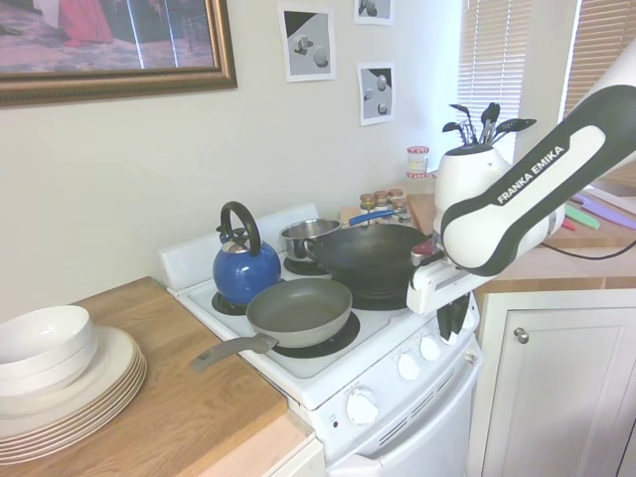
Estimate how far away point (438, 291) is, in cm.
62.6
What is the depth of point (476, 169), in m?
0.54
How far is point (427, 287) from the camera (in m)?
0.61
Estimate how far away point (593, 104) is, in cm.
35.2
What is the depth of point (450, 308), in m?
0.68
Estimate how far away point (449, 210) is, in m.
0.49
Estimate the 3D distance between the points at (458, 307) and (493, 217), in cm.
29.7
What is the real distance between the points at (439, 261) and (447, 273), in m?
0.02
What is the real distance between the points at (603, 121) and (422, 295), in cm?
33.8
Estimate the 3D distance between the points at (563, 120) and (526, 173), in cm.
5.8
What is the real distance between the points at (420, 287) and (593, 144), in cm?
31.2
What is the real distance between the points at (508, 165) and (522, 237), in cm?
13.6
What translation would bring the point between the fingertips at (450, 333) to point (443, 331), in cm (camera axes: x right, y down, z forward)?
-1.4, -0.4, -0.3
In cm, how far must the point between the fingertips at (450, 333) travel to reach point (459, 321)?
3.5
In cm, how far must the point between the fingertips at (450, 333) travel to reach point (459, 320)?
3.7
